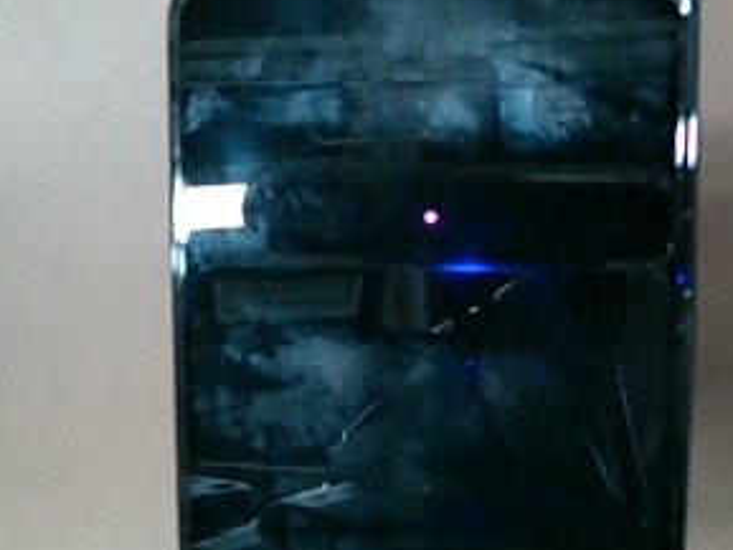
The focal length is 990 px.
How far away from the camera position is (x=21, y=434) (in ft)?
1.392

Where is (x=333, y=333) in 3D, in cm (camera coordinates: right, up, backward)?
(-0.4, -0.8, -13.3)

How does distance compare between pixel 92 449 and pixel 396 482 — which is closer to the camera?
pixel 396 482

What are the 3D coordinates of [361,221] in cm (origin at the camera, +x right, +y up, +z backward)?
(0.0, 0.7, -13.1)

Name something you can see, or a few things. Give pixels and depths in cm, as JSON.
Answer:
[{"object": "long black phone", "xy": [432, 437], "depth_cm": 13.2}]

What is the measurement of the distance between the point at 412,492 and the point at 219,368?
0.102 feet

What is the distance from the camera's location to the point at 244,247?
0.441 ft

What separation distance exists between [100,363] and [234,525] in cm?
29.2

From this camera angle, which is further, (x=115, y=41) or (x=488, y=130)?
(x=115, y=41)

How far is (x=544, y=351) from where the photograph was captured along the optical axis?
0.129m

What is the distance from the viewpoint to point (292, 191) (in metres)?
0.132

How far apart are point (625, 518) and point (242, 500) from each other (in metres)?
0.052

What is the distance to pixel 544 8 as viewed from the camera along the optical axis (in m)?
0.125

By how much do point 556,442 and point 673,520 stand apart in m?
0.019

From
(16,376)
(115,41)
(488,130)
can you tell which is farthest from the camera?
(16,376)

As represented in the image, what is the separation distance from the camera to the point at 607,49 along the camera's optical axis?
4.88 inches

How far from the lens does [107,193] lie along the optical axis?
1.319 feet

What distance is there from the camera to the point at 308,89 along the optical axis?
0.130 m
